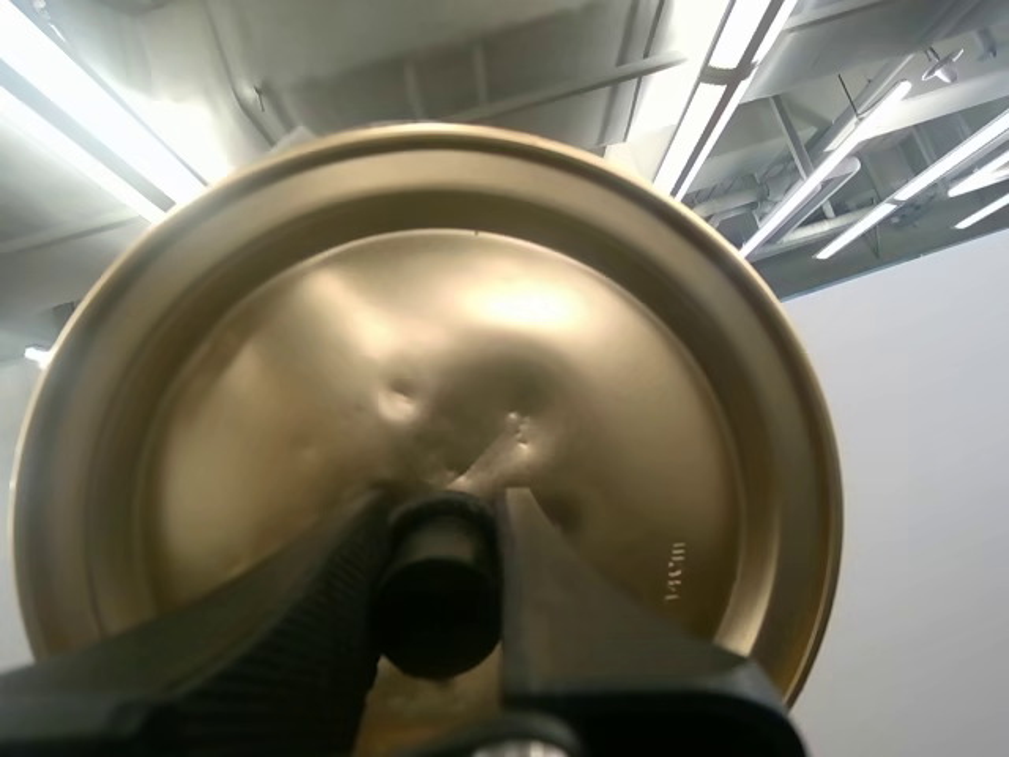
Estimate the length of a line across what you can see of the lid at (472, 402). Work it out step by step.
True span ~ 16.5 cm
Endpoints: (45, 379), (829, 422)
Span in pixels = sqrt((829 - 45)**2 + (422 - 379)**2) = 785 px
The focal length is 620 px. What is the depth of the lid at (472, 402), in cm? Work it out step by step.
Distance from the camera = focal length * true span / span in pixels = 620 * 16.5 / 785 = 13.0 cm
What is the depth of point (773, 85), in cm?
253.2
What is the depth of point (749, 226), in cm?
396.6
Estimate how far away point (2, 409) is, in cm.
289.1
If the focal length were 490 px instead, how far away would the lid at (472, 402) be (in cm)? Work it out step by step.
Distance from the camera = focal length * true span / span in pixels = 490 * 16.5 / 785 = 10.3 cm
